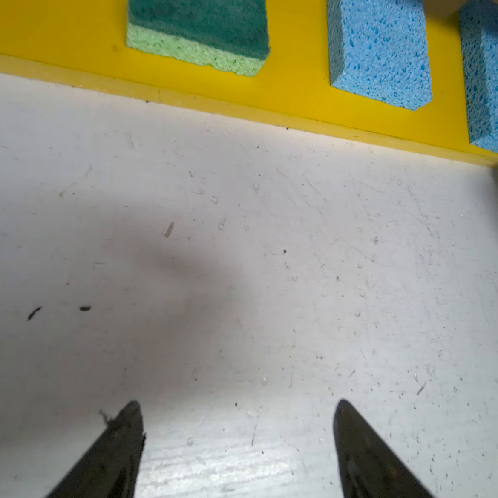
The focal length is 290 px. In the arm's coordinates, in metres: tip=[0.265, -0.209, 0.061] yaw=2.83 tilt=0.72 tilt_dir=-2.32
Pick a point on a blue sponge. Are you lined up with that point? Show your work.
Blue sponge: pixel (378, 43)
Where the gripper would land, going straight down: (195, 377)
Error right in the picture ≈ 0.108 m
Error up in the picture ≈ 0.188 m
Picture right, in the arm's axes = (cos(yaw), sin(yaw)) = (cos(2.83), sin(2.83)) = (-0.952, 0.307)
Picture up, in the arm's axes = (-sin(yaw), cos(yaw)) = (-0.307, -0.952)
Move = error right · picture right + error up · picture up = 0.108 · (-0.952, 0.307) + 0.188 · (-0.307, -0.952) = (-0.161, -0.146) m
Goal = tip + move = (0.265, -0.209) + (-0.161, -0.146) = (0.104, -0.355) m
Distance to move = √((-0.161)² + (-0.146)²) = 0.217 m
Lined up (within 0.02 m)? 0.217 ≥ 0.02, so no
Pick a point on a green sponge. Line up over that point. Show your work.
Green sponge: pixel (208, 33)
Where the gripper would land, going straight down: (195, 377)
Error right in the picture ≈ -0.006 m (measured parallel to the ground, though from here the point appears right of the landing spot)
Error up in the picture ≈ 0.155 m
Picture right, in the arm's axes = (cos(yaw), sin(yaw)) = (cos(2.83), sin(2.83)) = (-0.952, 0.307)
Picture up, in the arm's axes = (-sin(yaw), cos(yaw)) = (-0.307, -0.952)
Move = error right · picture right + error up · picture up = -0.006 · (-0.952, 0.307) + 0.155 · (-0.307, -0.952) = (-0.042, -0.149) m
Goal = tip + move = (0.265, -0.209) + (-0.042, -0.149) = (0.223, -0.358) m
Distance to move = √((-0.042)² + (-0.149)²) = 0.155 m
Lined up already (within 0.02 m)? 0.155 ≥ 0.02, so no
